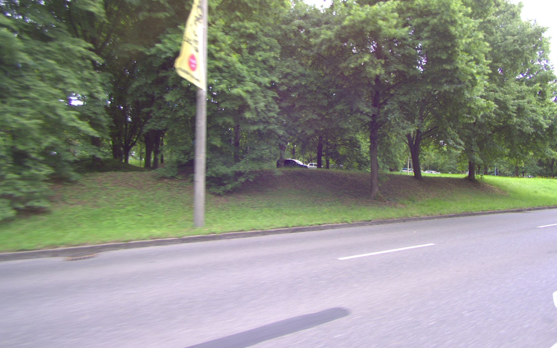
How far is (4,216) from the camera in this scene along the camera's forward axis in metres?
7.22

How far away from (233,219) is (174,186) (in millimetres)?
4503

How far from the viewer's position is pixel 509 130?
72.7ft

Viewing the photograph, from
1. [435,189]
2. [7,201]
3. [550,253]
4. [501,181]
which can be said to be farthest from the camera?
[501,181]

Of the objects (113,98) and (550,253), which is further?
(113,98)

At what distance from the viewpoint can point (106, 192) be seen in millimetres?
10693

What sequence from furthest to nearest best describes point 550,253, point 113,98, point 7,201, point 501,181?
point 501,181 > point 113,98 > point 7,201 > point 550,253

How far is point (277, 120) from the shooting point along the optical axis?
14.0 meters

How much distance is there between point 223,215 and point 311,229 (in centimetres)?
323

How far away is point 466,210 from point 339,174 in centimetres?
732

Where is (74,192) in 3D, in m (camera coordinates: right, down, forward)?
(-6.97, 0.62, 10.14)

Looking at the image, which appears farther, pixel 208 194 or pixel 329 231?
pixel 208 194

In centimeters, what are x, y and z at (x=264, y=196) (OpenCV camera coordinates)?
(-60, 95, 1311)

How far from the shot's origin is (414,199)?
1622 centimetres

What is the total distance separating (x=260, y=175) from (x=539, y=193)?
76.8ft

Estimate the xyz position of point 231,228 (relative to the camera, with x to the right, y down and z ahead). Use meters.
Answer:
(-1.29, 1.45, 8.13)

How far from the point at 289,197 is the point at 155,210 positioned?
232 inches

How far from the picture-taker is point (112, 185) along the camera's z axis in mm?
11292

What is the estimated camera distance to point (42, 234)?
22.4 feet

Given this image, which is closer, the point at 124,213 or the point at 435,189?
the point at 124,213

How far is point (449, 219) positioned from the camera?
11.5 m

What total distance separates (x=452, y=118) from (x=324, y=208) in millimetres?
8712

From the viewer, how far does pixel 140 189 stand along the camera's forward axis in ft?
38.5
